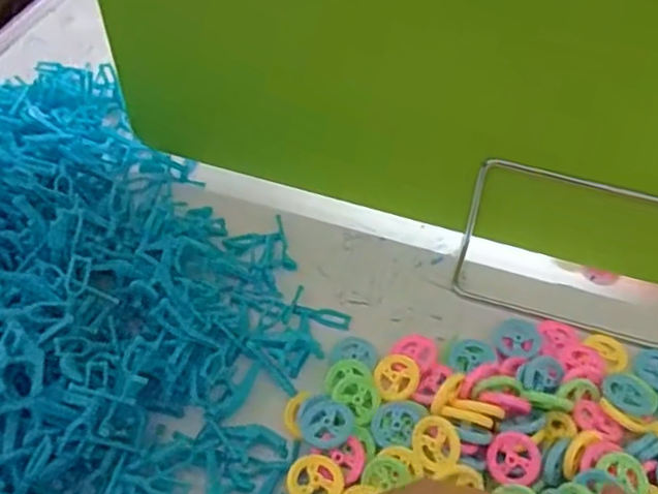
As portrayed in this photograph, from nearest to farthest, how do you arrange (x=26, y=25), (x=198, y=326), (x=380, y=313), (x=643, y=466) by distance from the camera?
(x=643, y=466)
(x=198, y=326)
(x=380, y=313)
(x=26, y=25)

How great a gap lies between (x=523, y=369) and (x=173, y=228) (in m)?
0.245

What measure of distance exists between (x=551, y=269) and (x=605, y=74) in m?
0.148

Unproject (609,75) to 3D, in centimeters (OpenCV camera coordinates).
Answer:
(20.4, -12.4, 48.6)

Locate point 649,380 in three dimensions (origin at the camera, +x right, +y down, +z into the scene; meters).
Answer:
(0.202, 0.085, 0.421)

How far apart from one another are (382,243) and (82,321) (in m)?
0.210

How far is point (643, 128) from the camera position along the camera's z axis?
0.485 metres

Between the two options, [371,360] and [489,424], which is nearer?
[489,424]

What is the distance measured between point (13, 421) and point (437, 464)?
226 millimetres

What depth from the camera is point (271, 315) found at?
1.465 feet

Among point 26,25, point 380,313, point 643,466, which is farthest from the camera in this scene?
point 26,25

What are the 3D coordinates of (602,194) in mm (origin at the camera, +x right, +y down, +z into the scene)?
(197, -38, 481)

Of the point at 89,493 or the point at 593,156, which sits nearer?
the point at 89,493

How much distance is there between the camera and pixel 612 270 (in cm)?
48.6

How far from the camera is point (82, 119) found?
1.746 feet

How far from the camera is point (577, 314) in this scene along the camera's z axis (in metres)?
0.454

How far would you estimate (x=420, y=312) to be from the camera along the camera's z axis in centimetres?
45.9

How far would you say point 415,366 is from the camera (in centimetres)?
41.6

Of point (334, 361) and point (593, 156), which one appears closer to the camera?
point (334, 361)

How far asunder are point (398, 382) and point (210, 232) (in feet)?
0.562

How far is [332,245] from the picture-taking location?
19.39 inches

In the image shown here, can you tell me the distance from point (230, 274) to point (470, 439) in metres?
0.189

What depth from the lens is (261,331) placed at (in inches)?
17.26
